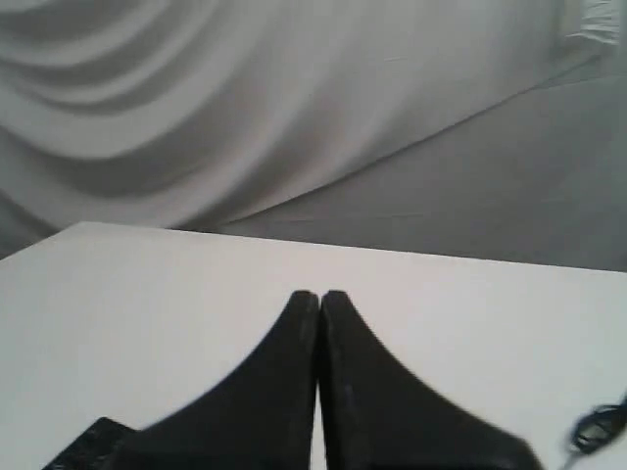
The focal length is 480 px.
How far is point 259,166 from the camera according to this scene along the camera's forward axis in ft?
3.815

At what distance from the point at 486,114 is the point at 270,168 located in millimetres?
498

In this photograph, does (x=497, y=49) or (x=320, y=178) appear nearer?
(x=497, y=49)

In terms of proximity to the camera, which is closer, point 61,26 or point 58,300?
point 58,300

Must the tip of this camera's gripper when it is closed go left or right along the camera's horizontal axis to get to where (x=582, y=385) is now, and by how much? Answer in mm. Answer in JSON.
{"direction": "right", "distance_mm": 235}

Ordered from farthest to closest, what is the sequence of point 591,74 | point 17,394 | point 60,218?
point 60,218 > point 591,74 > point 17,394

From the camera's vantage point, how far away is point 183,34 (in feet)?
3.387

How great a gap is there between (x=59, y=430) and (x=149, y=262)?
351mm

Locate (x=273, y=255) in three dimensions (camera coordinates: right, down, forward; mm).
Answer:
(-61, 61, 755)

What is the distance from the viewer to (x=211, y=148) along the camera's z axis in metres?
1.172

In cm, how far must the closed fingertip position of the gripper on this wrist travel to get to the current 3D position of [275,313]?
49.6

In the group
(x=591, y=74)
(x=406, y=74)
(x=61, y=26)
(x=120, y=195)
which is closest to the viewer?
(x=591, y=74)

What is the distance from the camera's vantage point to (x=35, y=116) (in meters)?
1.231

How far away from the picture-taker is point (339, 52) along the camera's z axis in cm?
99.6

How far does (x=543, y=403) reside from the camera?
41.6 cm

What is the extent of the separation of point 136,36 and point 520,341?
3.152 ft

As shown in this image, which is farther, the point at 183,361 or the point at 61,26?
the point at 61,26

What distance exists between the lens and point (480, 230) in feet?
3.476

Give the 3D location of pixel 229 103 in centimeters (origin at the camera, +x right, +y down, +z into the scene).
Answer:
(-19.0, -25.9, 110.9)

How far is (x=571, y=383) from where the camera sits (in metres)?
0.431

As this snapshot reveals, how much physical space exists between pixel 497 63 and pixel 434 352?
624 millimetres

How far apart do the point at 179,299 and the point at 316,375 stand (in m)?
0.613

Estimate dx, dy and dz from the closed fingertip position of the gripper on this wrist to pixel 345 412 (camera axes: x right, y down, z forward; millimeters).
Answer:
(3, -8, -56)

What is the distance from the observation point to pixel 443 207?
1072mm

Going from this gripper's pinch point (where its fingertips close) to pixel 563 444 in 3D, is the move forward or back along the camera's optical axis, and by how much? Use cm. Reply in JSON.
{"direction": "forward", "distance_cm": 25.7}

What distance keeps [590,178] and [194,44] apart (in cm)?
84.3

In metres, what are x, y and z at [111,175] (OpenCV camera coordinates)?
(-0.519, -0.104, 1.252)
